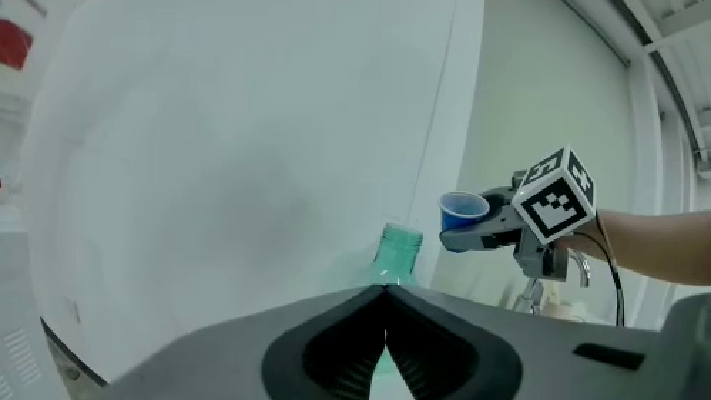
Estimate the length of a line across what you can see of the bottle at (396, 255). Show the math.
Actual span ≈ 6.0 cm
Edges: (376, 251), (415, 260)
Span in pixels = sqrt((415 - 376)^2 + (260 - 251)^2) = 40 px
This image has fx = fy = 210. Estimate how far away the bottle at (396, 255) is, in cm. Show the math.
Distance from the camera = focal length * actual span / span in pixels = 210 * 6.0 / 40 = 31.5 cm
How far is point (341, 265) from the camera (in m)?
0.42
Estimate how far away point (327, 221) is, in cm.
41.7
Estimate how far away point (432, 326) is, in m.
0.07
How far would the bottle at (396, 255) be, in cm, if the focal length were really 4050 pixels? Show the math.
Distance from the camera = focal length * actual span / span in pixels = 4050 * 6.0 / 40 = 607.5 cm
